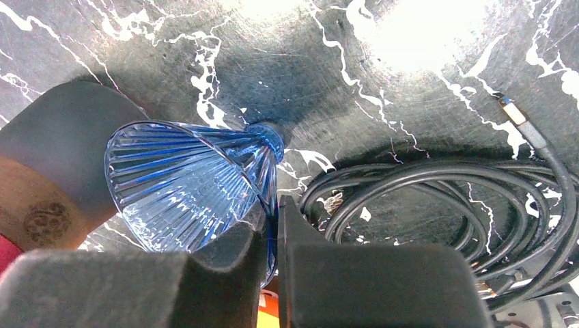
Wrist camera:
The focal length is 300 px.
What is the depth value of the spot at pixel x=54, y=146? -> 0.154 meters.
Report the depth value at the spot at pixel x=29, y=151. -> 0.147 meters.
The spot at pixel x=302, y=119 vs the spot at pixel x=25, y=195, which is nearer the lens? -> The spot at pixel x=25, y=195.
Is the spot at pixel x=25, y=182 less than 0.06 meters out from the lens? -> No.
